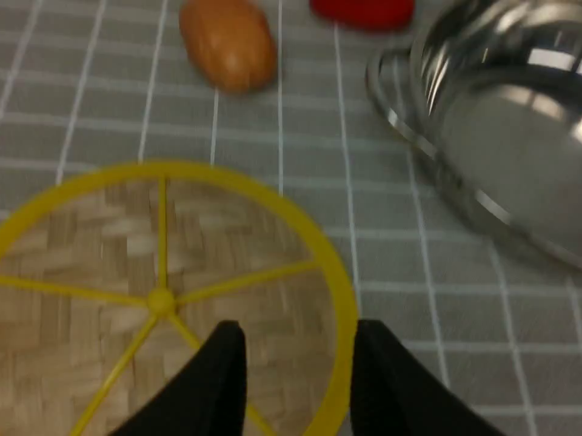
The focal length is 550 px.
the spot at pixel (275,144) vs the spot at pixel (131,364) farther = The spot at pixel (275,144)
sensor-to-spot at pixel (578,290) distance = 36 centimeters
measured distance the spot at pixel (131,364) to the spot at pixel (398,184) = 21 centimeters
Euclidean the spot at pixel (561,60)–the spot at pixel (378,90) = 20 centimeters
